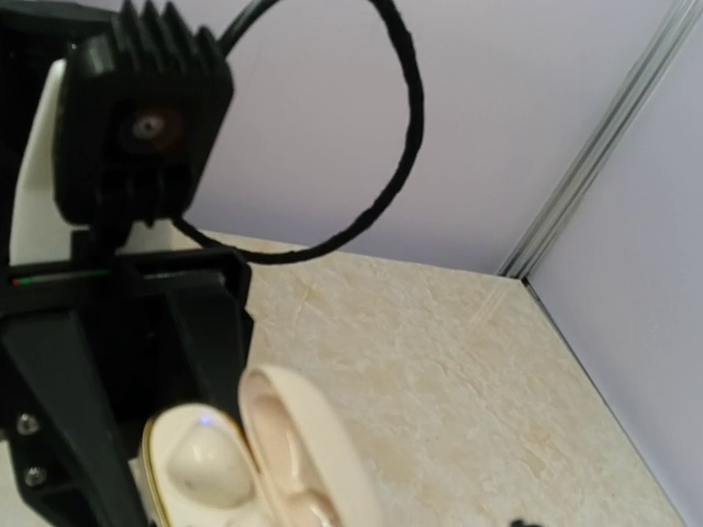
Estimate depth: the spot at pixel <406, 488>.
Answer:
483 mm
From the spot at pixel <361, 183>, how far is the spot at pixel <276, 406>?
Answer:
648 mm
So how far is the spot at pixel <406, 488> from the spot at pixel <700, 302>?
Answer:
453 mm
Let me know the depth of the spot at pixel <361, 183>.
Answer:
747 mm
